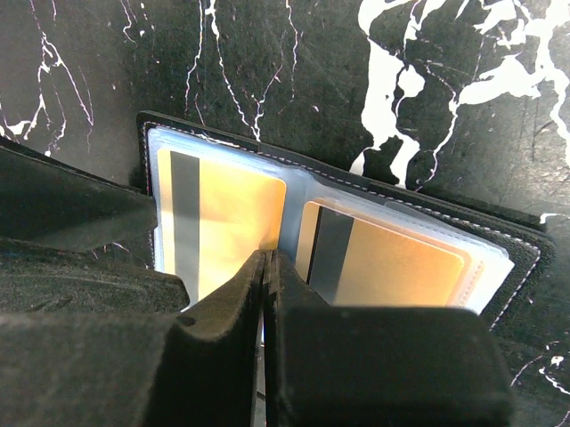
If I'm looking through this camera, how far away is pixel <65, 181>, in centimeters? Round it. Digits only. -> 14
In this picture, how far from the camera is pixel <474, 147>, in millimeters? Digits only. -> 105
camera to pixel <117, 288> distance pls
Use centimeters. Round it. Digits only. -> 10
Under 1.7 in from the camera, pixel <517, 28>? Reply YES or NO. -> NO
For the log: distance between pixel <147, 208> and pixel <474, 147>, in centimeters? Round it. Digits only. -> 13
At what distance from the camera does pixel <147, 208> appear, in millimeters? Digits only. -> 156
